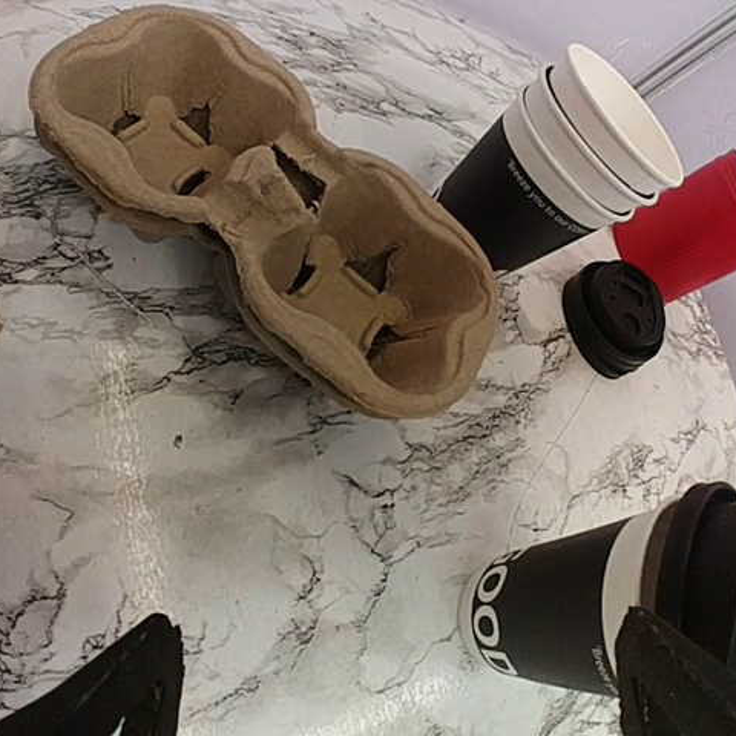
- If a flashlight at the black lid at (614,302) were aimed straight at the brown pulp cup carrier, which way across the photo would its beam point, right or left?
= left
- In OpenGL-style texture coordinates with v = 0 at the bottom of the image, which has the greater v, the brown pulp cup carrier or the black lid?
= the brown pulp cup carrier
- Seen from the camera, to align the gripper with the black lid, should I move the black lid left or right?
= left
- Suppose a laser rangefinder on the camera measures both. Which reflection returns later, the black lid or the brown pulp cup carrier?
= the black lid
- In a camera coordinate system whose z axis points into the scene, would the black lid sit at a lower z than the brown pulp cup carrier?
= no
